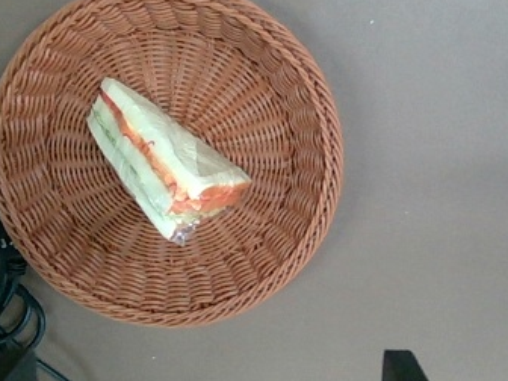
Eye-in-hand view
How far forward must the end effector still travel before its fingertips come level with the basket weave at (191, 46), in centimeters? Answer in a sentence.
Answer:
In the gripper's forward direction, the gap from the tips to the basket weave at (191, 46) measures 35.8 centimeters.
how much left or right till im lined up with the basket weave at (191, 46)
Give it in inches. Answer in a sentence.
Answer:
The off-center distance of the basket weave at (191, 46) from the gripper centerline is 1.7 inches left.
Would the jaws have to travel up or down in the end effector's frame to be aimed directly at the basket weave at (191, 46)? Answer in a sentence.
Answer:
In the gripper frame, pointing straight at the basket weave at (191, 46) requires the gripper to move up.
